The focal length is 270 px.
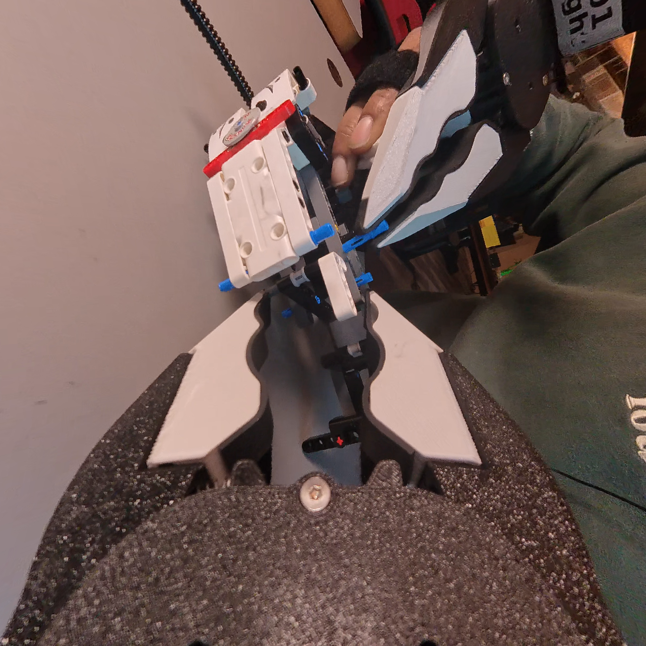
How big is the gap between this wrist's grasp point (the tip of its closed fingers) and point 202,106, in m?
0.147

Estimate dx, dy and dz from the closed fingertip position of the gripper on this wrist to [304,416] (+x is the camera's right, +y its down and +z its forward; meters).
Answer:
(-0.012, 0.077, 0.028)

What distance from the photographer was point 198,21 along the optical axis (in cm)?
12.8

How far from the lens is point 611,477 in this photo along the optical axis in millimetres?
159

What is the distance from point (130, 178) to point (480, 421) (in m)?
0.172

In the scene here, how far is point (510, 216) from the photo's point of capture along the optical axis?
357 millimetres

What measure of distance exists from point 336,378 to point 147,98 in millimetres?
208

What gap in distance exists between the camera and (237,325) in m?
0.107

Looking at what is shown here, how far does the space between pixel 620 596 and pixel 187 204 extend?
309 mm

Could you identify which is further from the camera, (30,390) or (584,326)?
(584,326)

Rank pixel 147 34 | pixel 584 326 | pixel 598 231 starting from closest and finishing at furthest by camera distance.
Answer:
1. pixel 147 34
2. pixel 584 326
3. pixel 598 231

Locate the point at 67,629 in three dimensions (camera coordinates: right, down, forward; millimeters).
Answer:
(-35, 42, 38)

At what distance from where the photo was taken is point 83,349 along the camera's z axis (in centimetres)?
10.0

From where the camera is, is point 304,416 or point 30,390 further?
point 304,416

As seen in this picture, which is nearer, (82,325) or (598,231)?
(82,325)

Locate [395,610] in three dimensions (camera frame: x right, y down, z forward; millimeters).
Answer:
(11, 42, 39)

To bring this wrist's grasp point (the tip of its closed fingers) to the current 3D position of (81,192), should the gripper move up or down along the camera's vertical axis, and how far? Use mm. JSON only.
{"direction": "up", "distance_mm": 39}

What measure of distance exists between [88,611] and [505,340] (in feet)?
0.867

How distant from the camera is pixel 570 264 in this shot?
0.241 metres

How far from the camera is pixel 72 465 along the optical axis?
0.298 feet

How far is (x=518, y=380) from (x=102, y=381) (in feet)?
0.831

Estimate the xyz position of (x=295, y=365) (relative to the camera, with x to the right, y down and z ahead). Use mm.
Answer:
(-19, 29, 185)

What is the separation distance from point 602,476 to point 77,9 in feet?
1.210

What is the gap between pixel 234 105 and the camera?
7.74 inches

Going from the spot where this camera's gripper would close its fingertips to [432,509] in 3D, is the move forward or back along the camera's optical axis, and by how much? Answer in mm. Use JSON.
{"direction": "back", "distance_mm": 103}

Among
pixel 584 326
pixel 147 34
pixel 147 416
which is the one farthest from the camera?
pixel 584 326

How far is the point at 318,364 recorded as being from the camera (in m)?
0.203
